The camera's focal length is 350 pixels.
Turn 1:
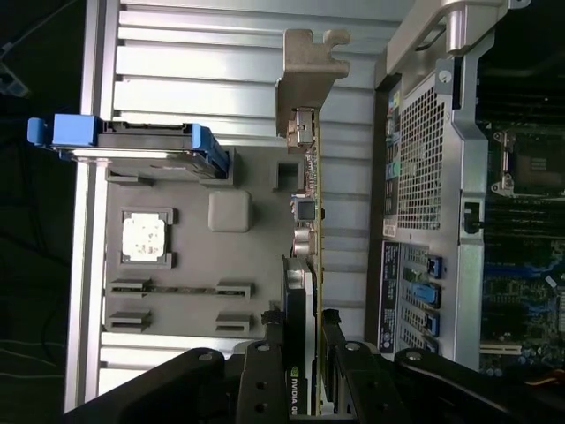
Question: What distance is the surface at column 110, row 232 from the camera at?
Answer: Approximately 38.0 centimetres

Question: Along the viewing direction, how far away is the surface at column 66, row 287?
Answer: Approximately 118.5 centimetres

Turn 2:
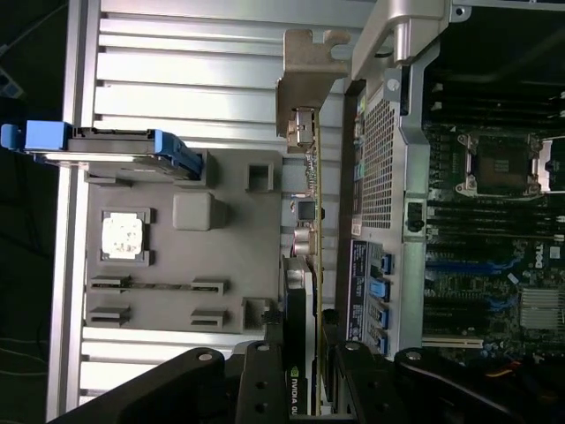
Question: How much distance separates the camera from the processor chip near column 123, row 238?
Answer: Approximately 38.0 centimetres

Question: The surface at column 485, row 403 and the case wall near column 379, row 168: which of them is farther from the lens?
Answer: The case wall near column 379, row 168

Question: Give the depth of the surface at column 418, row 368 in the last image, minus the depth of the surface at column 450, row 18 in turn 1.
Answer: -13.5 centimetres

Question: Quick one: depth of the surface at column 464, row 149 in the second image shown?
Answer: Approximately 38.7 centimetres

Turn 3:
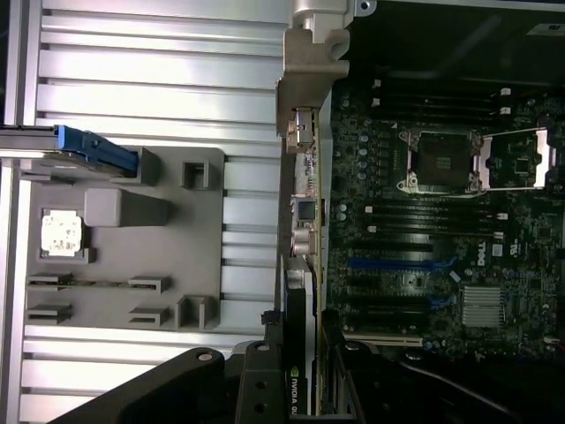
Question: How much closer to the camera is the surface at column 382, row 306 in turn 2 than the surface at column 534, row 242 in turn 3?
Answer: 12.3 centimetres

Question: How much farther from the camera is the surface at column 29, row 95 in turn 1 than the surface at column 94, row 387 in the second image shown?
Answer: 80.1 centimetres

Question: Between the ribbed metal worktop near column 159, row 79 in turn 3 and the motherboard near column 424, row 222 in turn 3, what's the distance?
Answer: Approximately 34.3 centimetres

